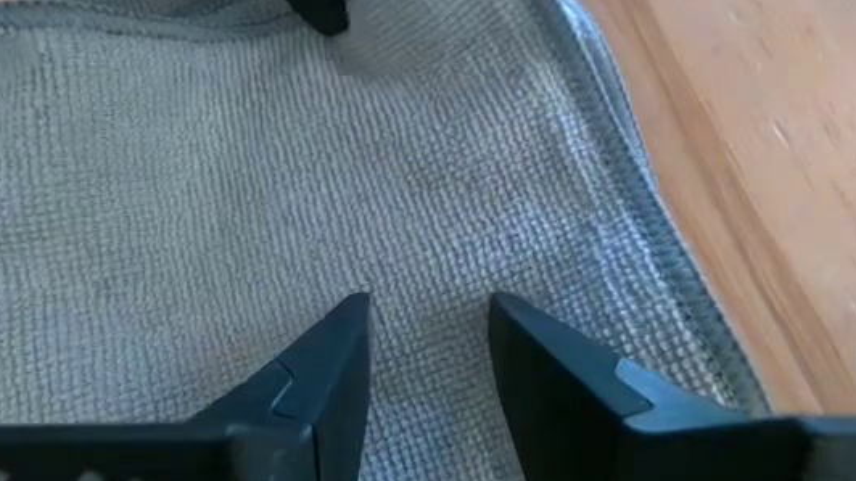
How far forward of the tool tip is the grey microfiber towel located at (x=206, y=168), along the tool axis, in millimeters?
35 millimeters from the fingertips.
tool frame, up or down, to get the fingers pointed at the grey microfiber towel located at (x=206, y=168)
You'd move up.
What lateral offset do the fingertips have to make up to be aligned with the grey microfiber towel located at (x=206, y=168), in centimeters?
About 6 centimeters to the left.
